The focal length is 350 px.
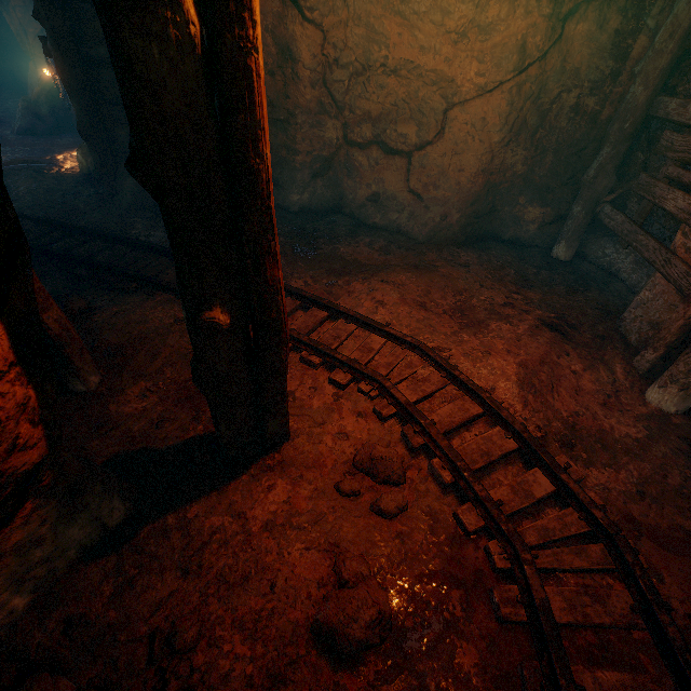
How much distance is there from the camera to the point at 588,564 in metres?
2.31

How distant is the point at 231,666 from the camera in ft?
5.92

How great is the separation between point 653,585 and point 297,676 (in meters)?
2.21

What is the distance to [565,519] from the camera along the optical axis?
2523 mm

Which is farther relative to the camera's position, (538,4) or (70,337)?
(538,4)

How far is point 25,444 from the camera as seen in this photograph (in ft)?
4.88

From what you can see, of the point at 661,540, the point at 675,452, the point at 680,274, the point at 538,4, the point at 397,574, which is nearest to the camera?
the point at 397,574

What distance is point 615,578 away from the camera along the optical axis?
7.62 feet

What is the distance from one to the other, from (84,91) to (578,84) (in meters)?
7.47

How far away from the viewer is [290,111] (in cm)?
562

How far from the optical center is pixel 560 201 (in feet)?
19.8

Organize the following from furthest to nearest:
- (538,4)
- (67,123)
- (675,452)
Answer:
1. (67,123)
2. (538,4)
3. (675,452)

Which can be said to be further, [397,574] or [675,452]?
[675,452]

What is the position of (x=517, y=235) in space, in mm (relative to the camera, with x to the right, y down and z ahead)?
(3211, -2043, 6441)

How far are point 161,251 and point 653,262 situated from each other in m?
6.51

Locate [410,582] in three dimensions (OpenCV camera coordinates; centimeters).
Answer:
(42, 152, 221)

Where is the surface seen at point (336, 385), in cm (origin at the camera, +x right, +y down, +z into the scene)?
(-9, 41, 347)

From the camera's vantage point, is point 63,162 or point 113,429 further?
point 63,162

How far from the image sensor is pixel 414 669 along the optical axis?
188 centimetres

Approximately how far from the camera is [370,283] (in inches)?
189

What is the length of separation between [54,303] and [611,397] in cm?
531

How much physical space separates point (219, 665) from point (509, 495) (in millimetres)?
2144

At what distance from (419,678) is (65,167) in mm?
10628
